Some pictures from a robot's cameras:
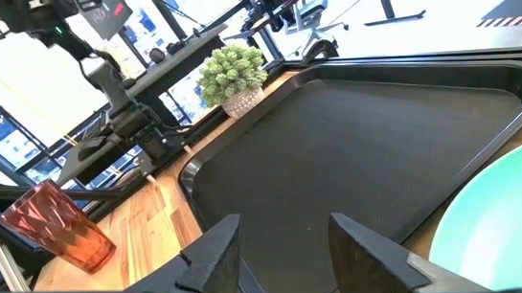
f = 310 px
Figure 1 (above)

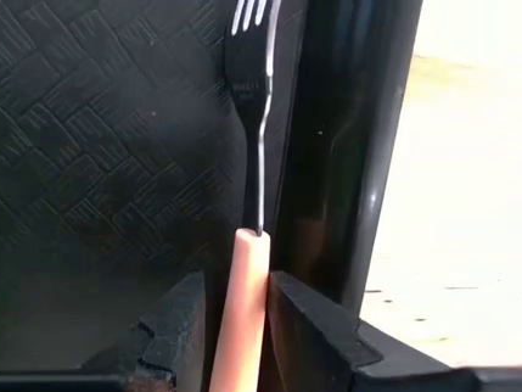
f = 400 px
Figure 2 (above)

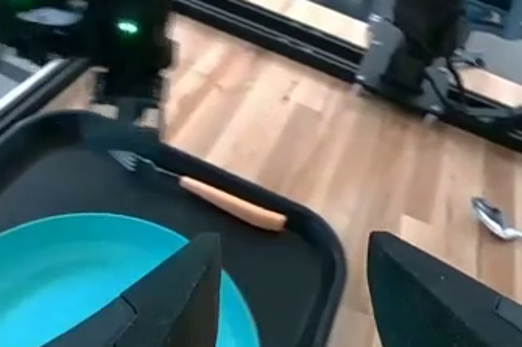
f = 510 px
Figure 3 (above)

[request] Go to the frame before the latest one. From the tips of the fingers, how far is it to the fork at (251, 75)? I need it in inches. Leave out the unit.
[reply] 2.2
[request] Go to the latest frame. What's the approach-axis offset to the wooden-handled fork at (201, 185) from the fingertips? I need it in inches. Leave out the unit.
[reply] 15.0
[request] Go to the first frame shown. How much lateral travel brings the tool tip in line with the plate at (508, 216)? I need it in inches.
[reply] right 6.3
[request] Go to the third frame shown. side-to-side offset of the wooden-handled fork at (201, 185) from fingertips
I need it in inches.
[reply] left 2.5
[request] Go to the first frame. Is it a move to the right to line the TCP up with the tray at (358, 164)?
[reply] Yes.
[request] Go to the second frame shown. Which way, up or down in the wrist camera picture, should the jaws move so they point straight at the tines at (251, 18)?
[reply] up
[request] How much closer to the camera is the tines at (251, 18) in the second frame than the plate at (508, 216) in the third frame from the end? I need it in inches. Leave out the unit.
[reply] 4.3
